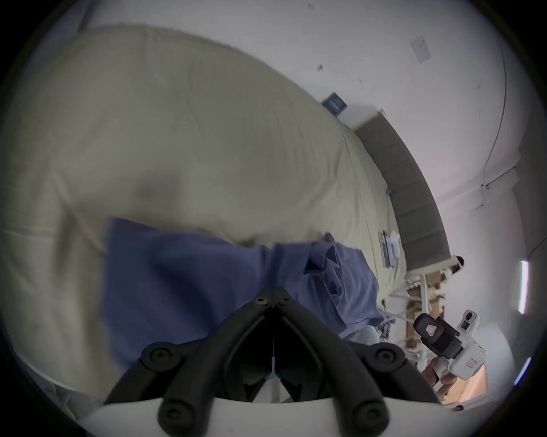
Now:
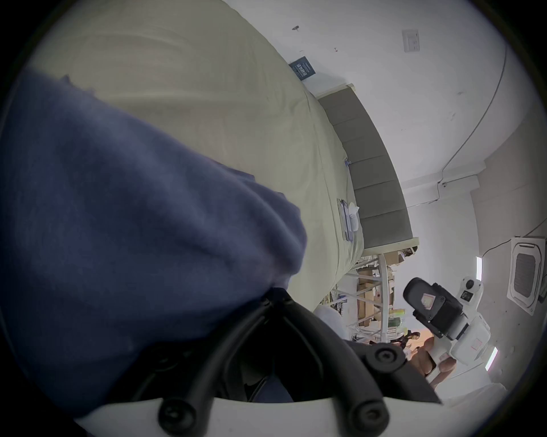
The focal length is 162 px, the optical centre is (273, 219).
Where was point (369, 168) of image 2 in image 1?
[407, 194]
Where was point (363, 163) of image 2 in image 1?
[402, 190]
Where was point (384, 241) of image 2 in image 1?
[423, 265]
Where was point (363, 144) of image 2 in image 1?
[400, 171]
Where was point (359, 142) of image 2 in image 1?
[397, 170]
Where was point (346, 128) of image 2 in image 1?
[383, 156]
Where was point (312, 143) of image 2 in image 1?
[354, 190]
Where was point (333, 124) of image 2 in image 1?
[371, 153]
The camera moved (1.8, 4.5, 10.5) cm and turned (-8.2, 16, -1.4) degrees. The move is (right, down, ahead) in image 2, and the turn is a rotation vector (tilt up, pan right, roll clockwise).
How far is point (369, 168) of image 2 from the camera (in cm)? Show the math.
In image 1: (407, 194)
Lens distortion: too large to triangulate
Estimated depth ≈ 78.8 cm
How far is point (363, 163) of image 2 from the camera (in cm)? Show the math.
In image 1: (402, 190)
Lens distortion: too large to triangulate
Estimated depth ≈ 80.5 cm
